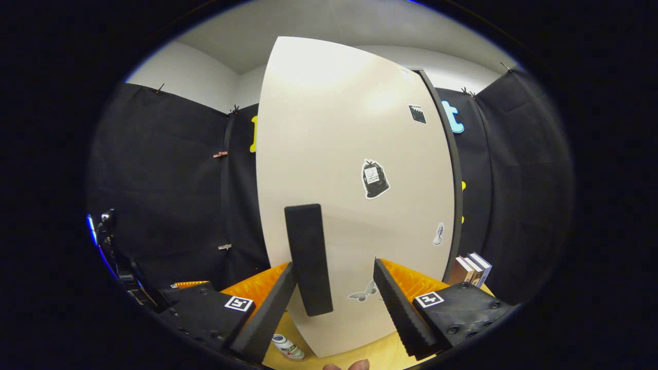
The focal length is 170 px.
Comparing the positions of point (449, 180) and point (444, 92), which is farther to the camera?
point (444, 92)

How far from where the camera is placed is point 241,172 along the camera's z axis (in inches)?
33.72

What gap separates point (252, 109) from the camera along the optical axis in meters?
0.858

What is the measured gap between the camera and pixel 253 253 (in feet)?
2.801

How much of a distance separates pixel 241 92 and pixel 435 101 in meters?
1.296

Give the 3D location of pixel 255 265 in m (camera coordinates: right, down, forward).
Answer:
(-0.471, 0.546, 0.855)

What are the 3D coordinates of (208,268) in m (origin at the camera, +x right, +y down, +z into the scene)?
(-0.721, 0.537, 0.666)

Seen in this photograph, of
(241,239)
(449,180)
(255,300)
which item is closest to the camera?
(255,300)

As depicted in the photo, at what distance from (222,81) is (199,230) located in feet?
4.251

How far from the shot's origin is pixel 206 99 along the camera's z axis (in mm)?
769

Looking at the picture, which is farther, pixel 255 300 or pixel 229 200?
pixel 229 200

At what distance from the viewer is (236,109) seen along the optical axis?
2.888 ft

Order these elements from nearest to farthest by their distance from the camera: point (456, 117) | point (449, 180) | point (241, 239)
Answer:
1. point (449, 180)
2. point (456, 117)
3. point (241, 239)

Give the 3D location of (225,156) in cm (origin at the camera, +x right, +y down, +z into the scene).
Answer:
(-65.1, -23.0, 85.7)

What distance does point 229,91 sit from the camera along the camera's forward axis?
90.7 centimetres

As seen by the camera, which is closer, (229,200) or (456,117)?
(456,117)

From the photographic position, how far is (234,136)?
86.7cm

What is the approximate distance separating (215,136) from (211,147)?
0.098 m

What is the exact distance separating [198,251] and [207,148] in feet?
2.266

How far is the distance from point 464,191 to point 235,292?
0.929m

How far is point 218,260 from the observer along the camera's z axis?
74.9cm

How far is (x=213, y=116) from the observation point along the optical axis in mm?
784

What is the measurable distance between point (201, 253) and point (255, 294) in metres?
0.961
